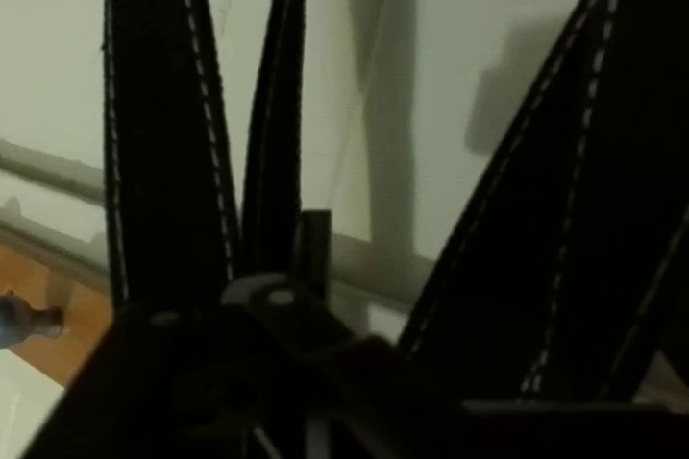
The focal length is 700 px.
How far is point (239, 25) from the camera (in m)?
0.304
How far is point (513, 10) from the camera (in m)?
0.228
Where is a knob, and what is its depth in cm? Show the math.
Pixel: (10, 322)
Opposite edges: (13, 294), (23, 340)
Size in the image = sqrt((23 - 13)^2 + (340 - 294)^2) = 47 px
Real size ≈ 1.7 cm
Depth = focal length * real size / size in the image = 700 * 1.7 / 47 = 25.3 cm
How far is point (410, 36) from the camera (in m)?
0.250
